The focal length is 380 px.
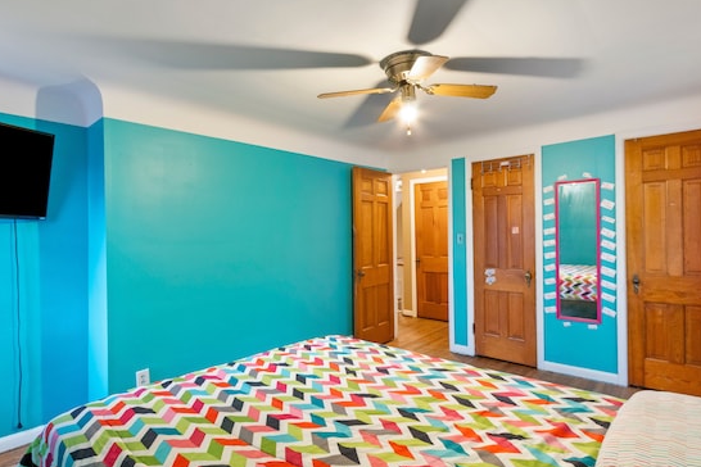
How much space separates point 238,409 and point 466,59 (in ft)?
7.24

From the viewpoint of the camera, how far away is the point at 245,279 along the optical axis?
3264 millimetres

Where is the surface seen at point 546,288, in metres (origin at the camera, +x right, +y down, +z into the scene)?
(1.86, 0.52, 3.69)

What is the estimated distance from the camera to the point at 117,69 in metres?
2.27

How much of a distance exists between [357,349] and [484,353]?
7.80ft

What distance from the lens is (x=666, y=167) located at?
3.16 m

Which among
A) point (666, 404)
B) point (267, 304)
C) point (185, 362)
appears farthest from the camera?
point (267, 304)

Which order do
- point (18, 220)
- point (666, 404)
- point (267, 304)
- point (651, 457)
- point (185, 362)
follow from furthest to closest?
point (267, 304)
point (185, 362)
point (18, 220)
point (666, 404)
point (651, 457)

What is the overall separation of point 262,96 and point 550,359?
11.4ft

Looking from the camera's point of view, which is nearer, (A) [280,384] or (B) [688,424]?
(B) [688,424]

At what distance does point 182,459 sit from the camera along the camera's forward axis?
3.66 feet

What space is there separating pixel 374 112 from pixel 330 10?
1456mm

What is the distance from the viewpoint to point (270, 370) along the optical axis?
73.6 inches

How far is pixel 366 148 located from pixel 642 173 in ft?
8.53

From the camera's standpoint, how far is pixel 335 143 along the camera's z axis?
13.5 ft

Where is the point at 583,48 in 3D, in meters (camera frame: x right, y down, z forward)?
(1.29, -1.03, 2.21)

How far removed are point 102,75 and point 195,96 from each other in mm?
584

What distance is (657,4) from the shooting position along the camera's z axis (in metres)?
1.81

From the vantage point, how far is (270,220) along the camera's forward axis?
3.48 m

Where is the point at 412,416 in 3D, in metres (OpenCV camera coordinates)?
(0.23, 0.67, 1.39)

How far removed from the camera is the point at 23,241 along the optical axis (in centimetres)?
241

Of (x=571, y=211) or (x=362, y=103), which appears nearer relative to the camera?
(x=362, y=103)

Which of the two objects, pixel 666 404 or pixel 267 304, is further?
pixel 267 304
